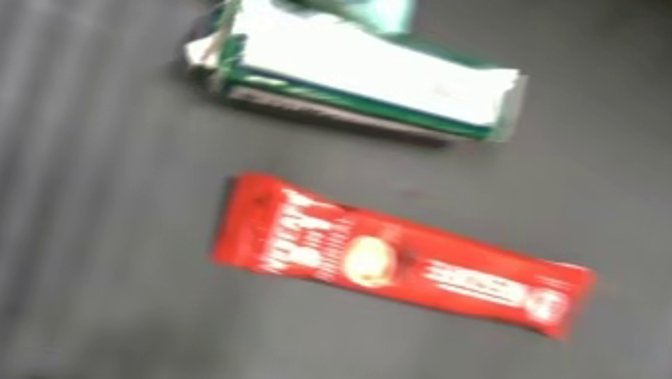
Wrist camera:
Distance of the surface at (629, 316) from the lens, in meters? ~0.286 m.
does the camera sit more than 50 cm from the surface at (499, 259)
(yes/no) No.
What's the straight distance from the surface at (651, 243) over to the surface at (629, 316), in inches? ~1.4 in.
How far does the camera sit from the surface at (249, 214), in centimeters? ~22.3 cm.
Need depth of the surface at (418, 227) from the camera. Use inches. ~9.4 in.
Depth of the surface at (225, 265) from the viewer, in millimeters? ~228 mm.
